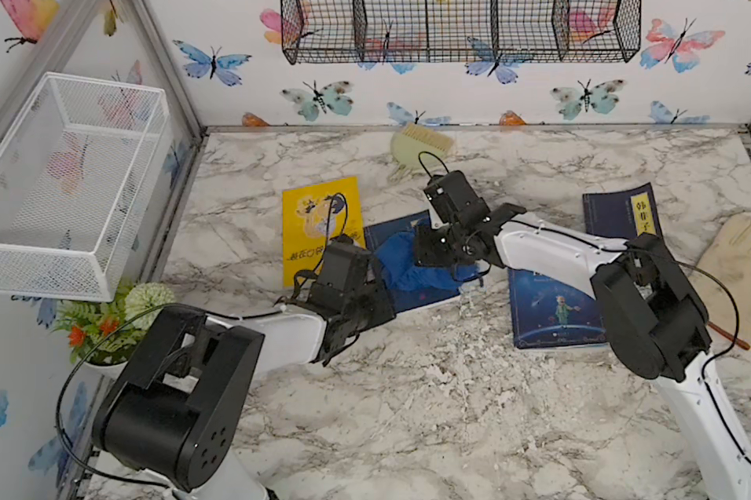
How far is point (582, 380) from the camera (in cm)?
90.0
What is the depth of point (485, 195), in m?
1.129
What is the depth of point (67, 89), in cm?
76.6
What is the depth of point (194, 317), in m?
0.515
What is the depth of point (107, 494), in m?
0.801
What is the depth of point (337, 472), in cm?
81.7
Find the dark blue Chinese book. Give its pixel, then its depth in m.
(373, 236), 1.050 m
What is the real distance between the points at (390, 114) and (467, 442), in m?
0.673
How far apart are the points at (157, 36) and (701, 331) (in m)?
1.005
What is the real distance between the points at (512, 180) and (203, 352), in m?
0.733
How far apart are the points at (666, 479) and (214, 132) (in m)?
1.046
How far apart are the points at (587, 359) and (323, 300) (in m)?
0.426
